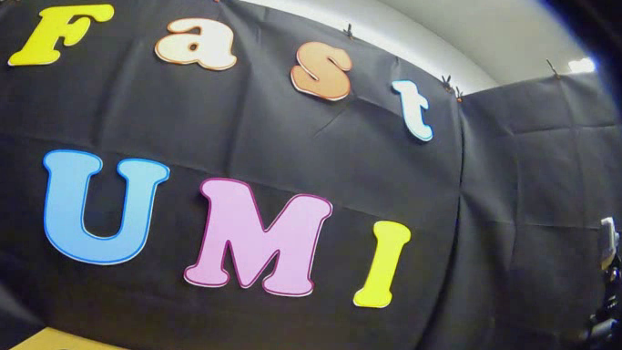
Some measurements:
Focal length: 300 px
Query: which of point <209, 293> and point <311, 345> does the camera see from farther away
[A] point <209, 293> [B] point <311, 345>
Result: B
Query: does the camera sit more than 500 millimeters from point <331, 280>
[A] Yes [B] No
Result: A
Query: From this vantage point, how far off is point <272, 344>?
[A] 1510 millimeters [B] 705 millimeters [C] 2209 millimeters [D] 1032 millimeters
Result: B
